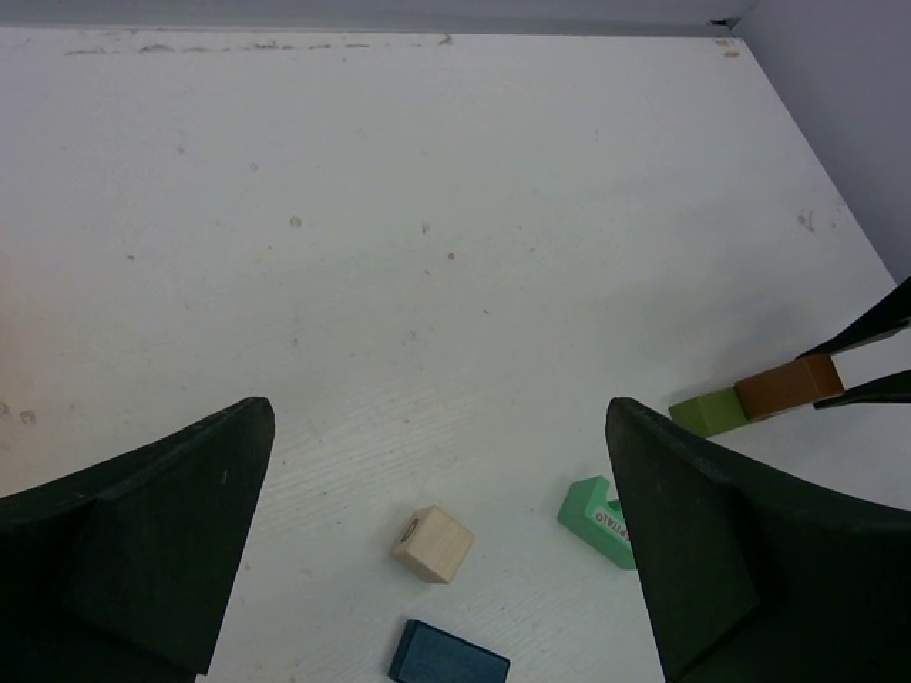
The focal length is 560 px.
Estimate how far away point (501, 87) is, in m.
0.49
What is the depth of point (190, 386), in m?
0.30
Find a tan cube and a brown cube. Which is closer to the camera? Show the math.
Tan cube: pixel (432, 547), depth ≈ 29.2 cm
Brown cube: pixel (804, 380), depth ≈ 37.3 cm
Comparison: 29.2 < 37.3
Answer: tan cube
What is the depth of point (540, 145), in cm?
48.0
